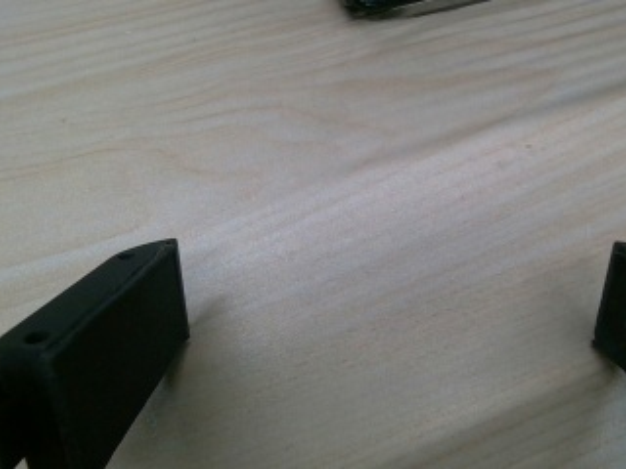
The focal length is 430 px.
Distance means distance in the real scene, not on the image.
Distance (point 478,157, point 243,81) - 3 inches
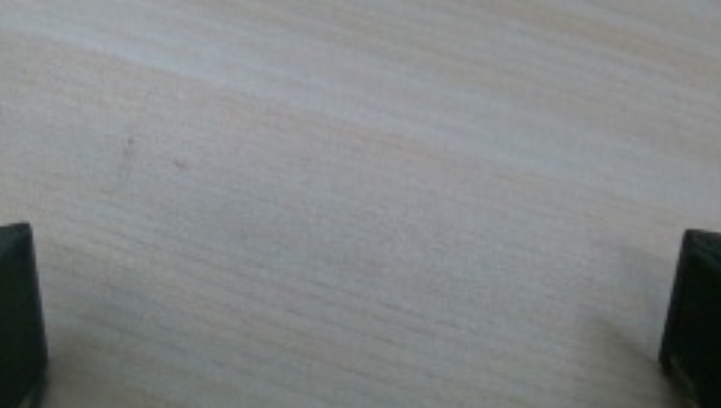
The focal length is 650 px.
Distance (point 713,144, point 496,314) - 2 inches
